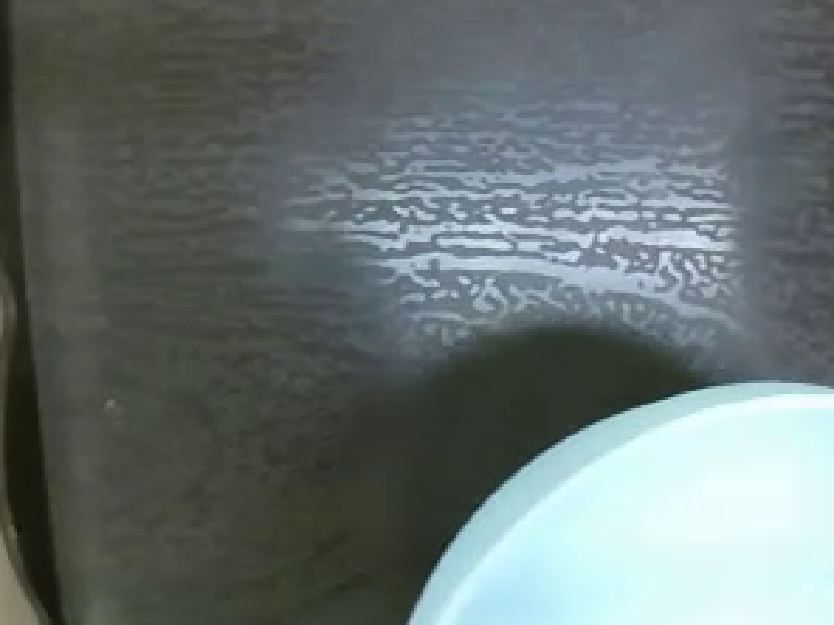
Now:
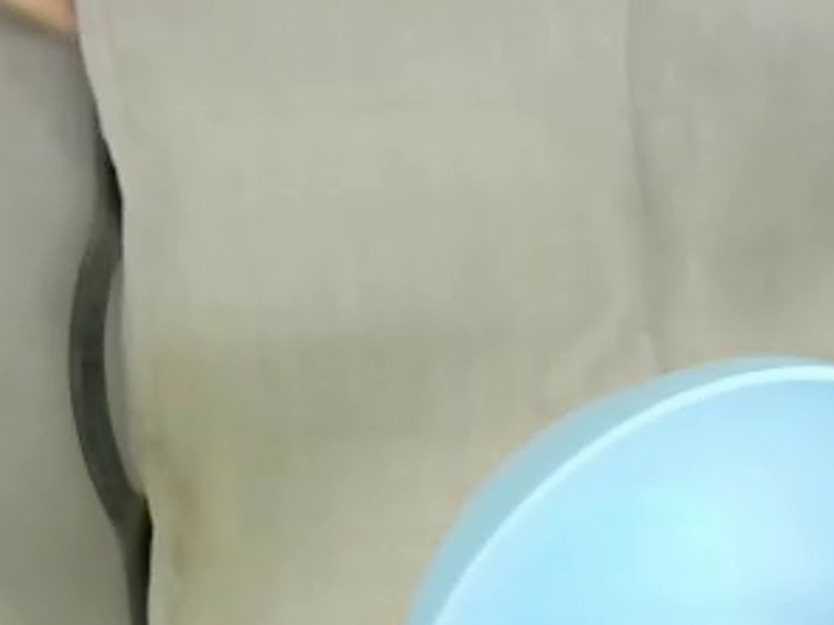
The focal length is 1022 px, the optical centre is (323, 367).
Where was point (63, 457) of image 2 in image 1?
out of view
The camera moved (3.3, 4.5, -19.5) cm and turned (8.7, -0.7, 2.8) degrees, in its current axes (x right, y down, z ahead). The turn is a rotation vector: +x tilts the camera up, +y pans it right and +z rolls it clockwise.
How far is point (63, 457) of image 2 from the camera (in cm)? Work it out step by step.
Same point in image 1: out of view, so can't triangulate
Depth ~ 36.0 cm
